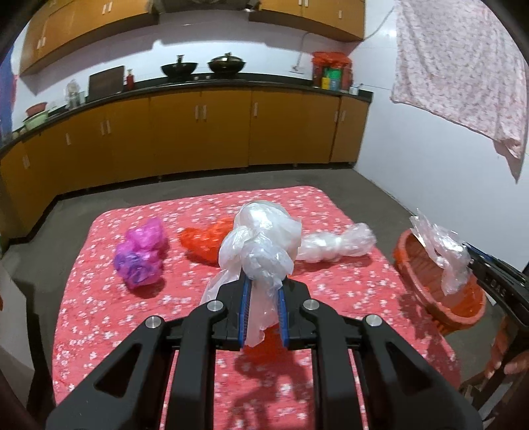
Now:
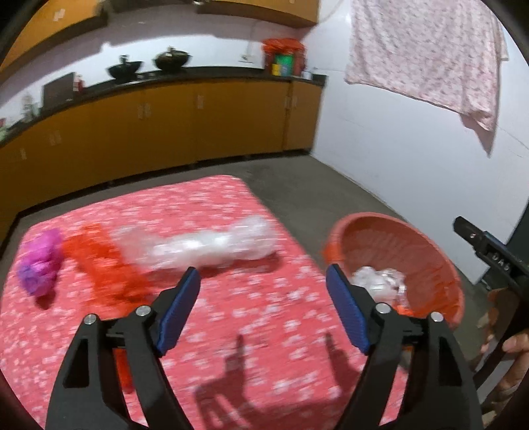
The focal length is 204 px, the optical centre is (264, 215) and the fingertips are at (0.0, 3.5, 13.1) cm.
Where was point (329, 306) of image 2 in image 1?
[403, 292]
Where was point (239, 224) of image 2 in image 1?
[348, 229]
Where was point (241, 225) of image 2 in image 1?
[351, 230]
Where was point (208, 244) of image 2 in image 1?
[329, 243]
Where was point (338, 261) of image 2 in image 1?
[406, 262]
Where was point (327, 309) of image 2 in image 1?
[402, 293]
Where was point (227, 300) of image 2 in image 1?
[340, 285]
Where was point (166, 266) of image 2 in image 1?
[300, 258]
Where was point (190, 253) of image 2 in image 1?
[318, 249]
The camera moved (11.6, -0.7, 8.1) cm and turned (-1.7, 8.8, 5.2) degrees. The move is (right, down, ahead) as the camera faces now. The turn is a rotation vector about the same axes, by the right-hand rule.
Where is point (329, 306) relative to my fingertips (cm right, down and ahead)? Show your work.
Same point in image 1: (403, 292)
Lens distortion: too large to triangulate
Depth by eye ≈ 20.4 cm
Right of the camera ≈ 7.3 cm
Down from the camera ≈ 10.3 cm
Offset = (right, down, depth) - fingertips = (7.3, 10.3, 20.4) - (0.0, 3.5, 13.1) = (7.3, 6.8, 7.3) cm
Between the fingers? no
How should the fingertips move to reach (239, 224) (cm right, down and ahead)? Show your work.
Same point in image 1: (348, 229)
Lens distortion: too large to triangulate
Depth by eye ≈ 22.6 cm
Right of the camera = (x - centre x) · depth / focal length = (239 - 264) · 22.6 / 204 = -2.8 cm
Down from the camera = (y - centre y) · depth / focal length = (224 - 215) · 22.6 / 204 = 1.0 cm
Offset = (right, down, depth) - fingertips = (-2.8, 1.0, 22.6) - (0.0, 3.5, 13.1) = (-2.8, -2.5, 9.5) cm
Between the fingers? no
